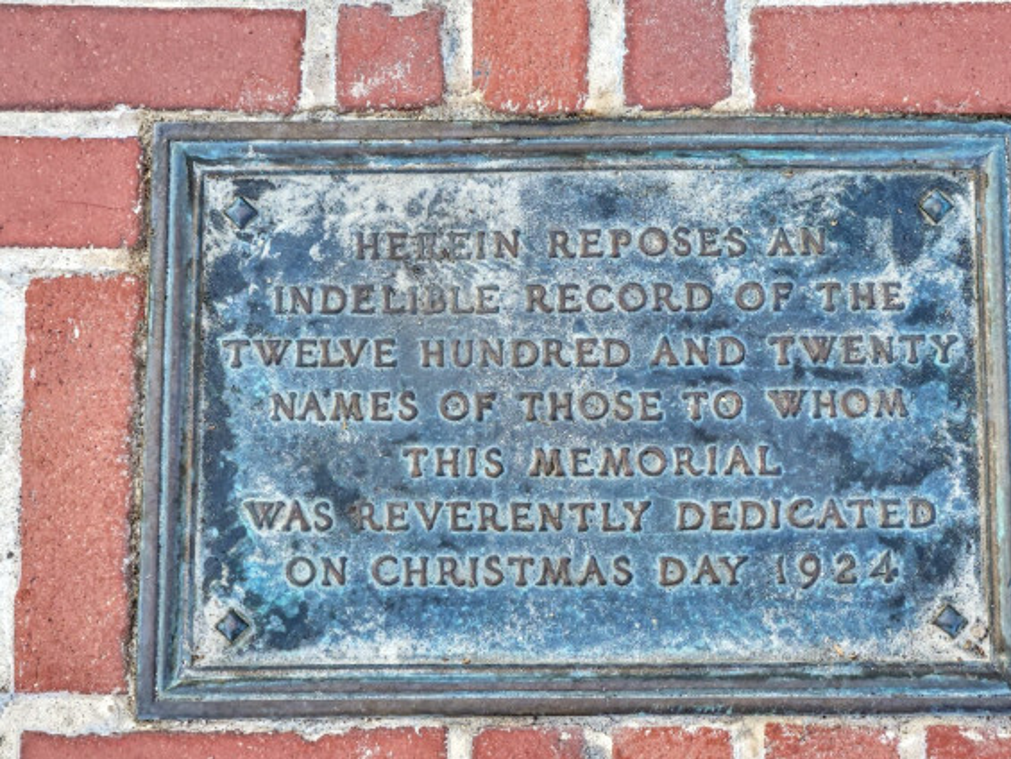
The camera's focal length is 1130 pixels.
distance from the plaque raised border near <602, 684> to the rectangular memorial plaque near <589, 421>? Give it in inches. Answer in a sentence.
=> The 3D distance between the plaque raised border near <602, 684> and the rectangular memorial plaque near <589, 421> comes to 5.0 inches.
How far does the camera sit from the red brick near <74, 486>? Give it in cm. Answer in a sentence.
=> Relative to the camera, the red brick near <74, 486> sits at a depth of 54.7 centimeters.
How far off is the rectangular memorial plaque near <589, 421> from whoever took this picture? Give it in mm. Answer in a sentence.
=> The distance from the camera to the rectangular memorial plaque near <589, 421> is 548 millimeters.
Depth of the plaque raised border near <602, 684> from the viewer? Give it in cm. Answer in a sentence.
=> The plaque raised border near <602, 684> appears at a camera distance of 53.9 centimeters.
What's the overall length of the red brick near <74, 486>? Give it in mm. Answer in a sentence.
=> Judging from the image, the red brick near <74, 486> is about 200 millimeters long.
